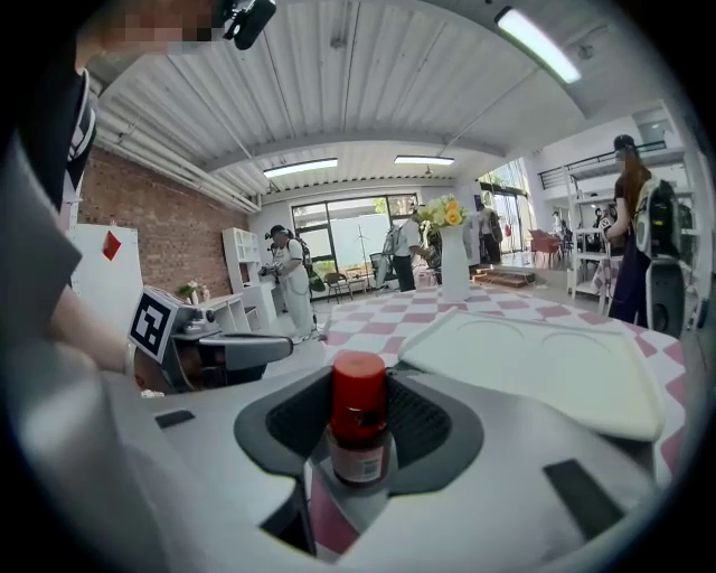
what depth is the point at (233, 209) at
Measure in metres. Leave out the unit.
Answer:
3.22
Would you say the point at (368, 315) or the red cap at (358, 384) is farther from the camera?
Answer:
point at (368, 315)
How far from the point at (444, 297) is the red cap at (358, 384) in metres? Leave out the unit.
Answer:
0.54
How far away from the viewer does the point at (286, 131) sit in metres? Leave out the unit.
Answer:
1.84
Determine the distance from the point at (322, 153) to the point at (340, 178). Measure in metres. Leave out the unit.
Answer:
1.21
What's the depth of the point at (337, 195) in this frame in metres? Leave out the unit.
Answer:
4.17
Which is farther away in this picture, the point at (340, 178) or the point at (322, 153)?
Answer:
point at (340, 178)
